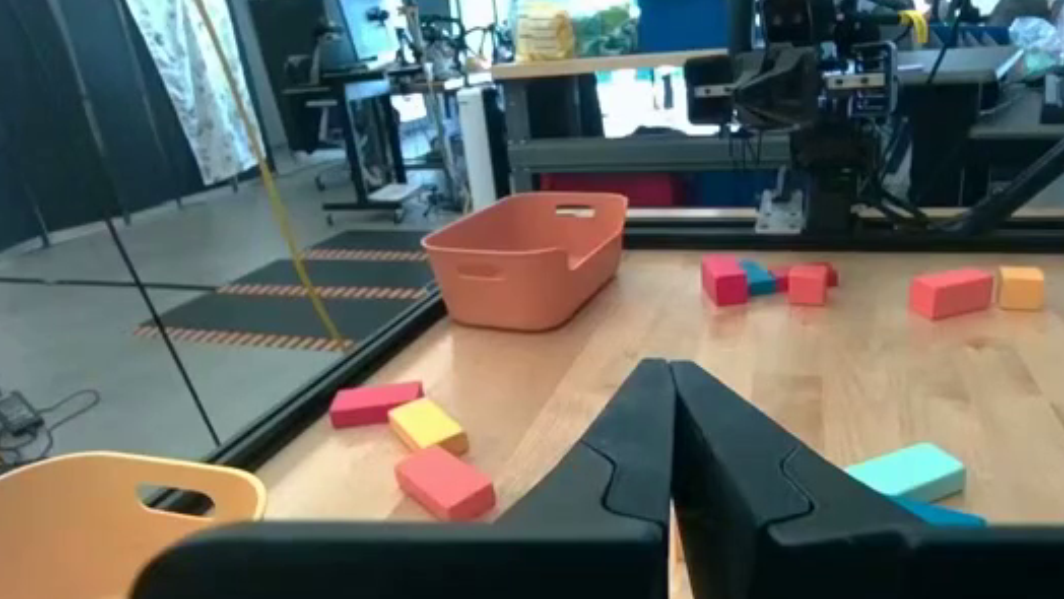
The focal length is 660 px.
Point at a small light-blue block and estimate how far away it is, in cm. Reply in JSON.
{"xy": [918, 474], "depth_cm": 34.3}
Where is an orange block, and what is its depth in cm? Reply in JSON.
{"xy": [439, 480], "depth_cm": 36.9}
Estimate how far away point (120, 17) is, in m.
4.49
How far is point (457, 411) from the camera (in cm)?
47.0
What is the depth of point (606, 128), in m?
2.85
